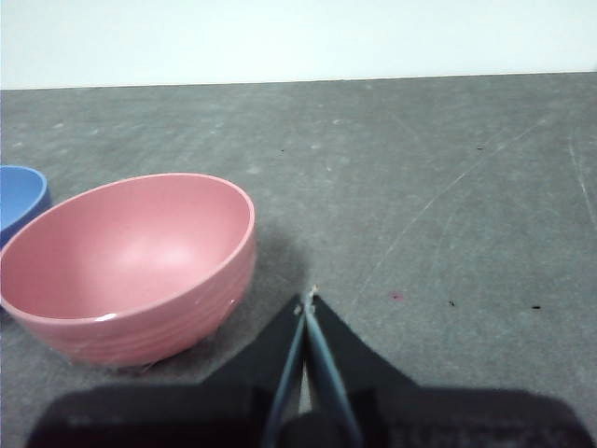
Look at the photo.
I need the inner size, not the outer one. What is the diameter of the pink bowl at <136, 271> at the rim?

147 mm

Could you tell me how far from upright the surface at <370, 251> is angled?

90°

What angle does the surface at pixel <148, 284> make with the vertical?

71°

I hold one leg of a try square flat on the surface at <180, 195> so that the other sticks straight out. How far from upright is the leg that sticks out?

72°

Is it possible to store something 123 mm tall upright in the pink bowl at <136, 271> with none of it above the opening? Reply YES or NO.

NO

